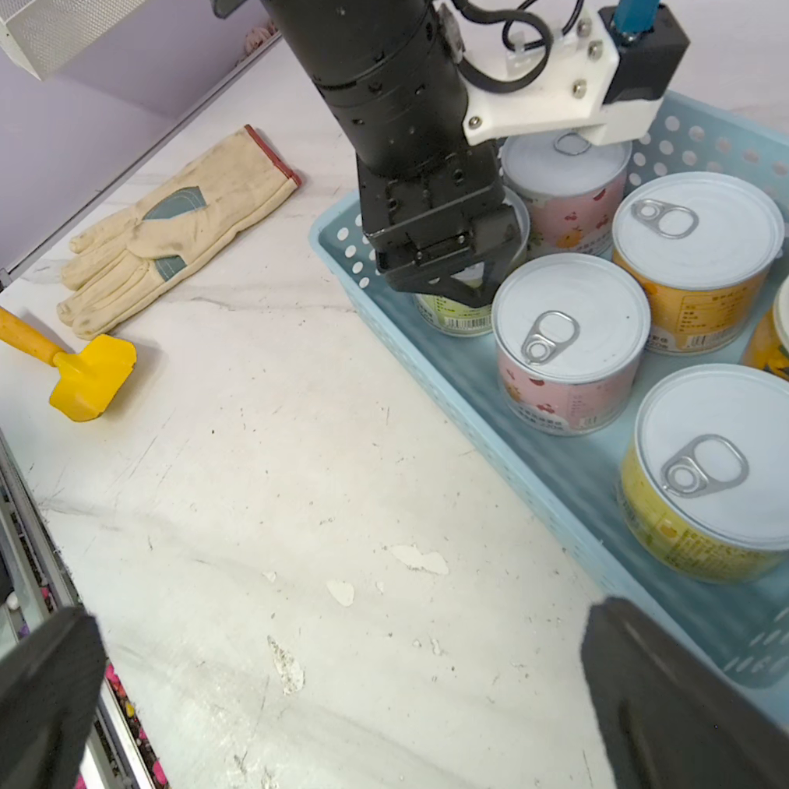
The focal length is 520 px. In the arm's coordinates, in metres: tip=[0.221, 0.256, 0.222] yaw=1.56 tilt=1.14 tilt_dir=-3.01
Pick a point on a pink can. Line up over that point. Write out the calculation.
Pink can: pixel (572, 317)
Where the gripper would land: (468, 712)
Gap right in the picture ≈ 0.082 m
Gap up in the picture ≈ 0.153 m
Picture right, in the arm's axes = (cos(yaw), sin(yaw)) = (cos(1.56), sin(1.56)) = (0.011, 1.000)
Picture up, in the arm's axes = (-sin(yaw), cos(yaw)) = (-1.000, 0.011)
Move = gap right * picture right + gap up * picture up = 0.082 * (0.011, 1.000) + 0.153 * (-1.000, 0.011) = (-0.152, 0.084) m
New position = tip + move = (0.221, 0.256) + (-0.152, 0.084) = (0.069, 0.340) m
Length of the move = sqrt((-0.152)^2 + 0.084^2) = 0.174 m
Lined up before moving (within 0.02 m)? 0.174 >= 0.02, so no
